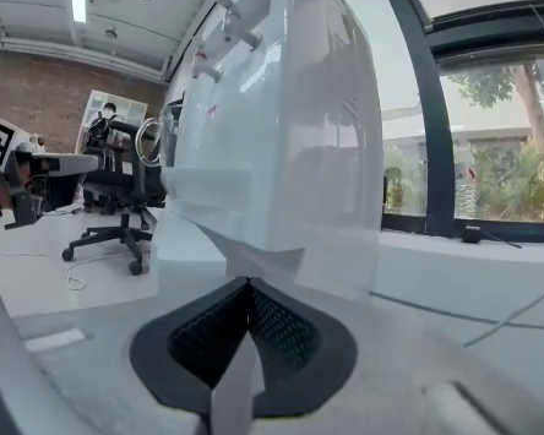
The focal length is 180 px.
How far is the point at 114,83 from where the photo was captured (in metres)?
2.04

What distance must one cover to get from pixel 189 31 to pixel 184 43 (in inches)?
11.42

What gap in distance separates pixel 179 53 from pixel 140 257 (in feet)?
10.36

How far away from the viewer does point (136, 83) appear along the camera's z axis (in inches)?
90.81

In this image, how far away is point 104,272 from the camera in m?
0.67

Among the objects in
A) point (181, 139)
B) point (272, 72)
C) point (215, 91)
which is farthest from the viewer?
point (181, 139)

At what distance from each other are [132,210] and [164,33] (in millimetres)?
2946

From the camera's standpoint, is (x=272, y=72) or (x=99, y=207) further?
(x=99, y=207)

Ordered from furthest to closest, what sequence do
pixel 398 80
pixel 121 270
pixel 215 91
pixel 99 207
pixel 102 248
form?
pixel 99 207 → pixel 102 248 → pixel 121 270 → pixel 398 80 → pixel 215 91

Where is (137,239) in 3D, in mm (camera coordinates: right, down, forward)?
(-811, 160, 971)

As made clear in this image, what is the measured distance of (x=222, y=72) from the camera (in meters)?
0.24

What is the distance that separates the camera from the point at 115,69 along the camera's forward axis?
1.92 meters

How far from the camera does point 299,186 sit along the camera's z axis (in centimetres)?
13.9

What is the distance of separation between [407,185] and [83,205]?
3032 millimetres

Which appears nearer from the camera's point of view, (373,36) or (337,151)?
(337,151)

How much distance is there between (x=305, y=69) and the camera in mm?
133

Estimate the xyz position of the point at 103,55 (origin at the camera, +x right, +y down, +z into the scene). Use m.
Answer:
(-2.721, -2.547, 1.561)

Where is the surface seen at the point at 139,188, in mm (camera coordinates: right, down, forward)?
(-641, -126, 754)

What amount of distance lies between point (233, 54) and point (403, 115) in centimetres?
63.3

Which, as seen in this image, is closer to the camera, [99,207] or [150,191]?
[150,191]

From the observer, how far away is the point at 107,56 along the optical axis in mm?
1608

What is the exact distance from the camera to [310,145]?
143 mm

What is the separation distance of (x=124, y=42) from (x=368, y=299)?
418.0 centimetres
